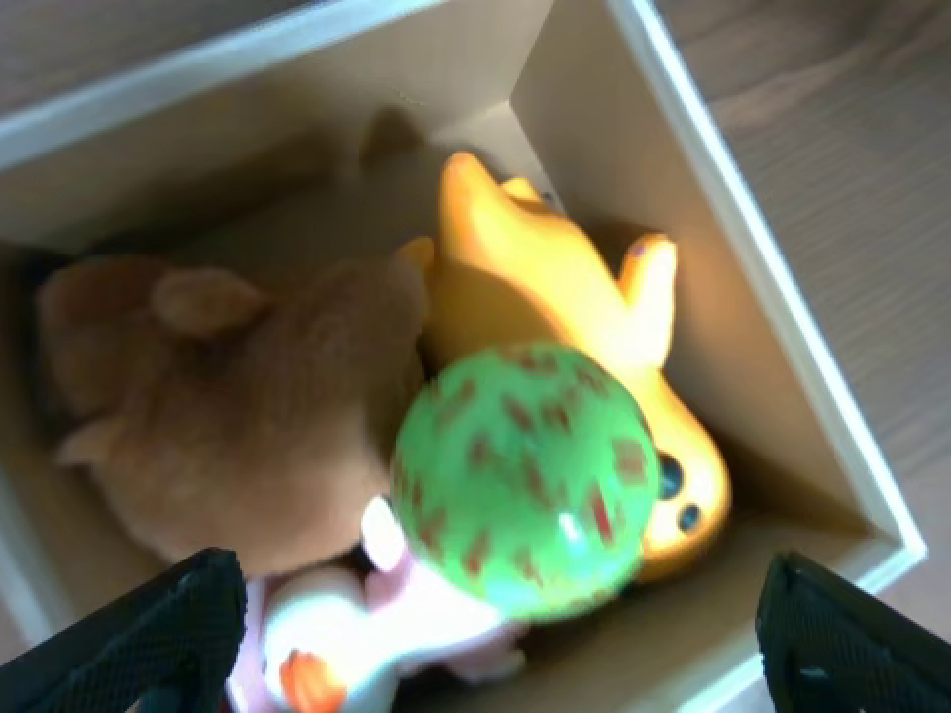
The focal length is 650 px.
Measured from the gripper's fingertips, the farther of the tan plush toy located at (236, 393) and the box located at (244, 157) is the box.
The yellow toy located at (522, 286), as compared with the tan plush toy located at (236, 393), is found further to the right in the image.
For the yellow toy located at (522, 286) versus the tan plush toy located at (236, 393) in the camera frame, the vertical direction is up.
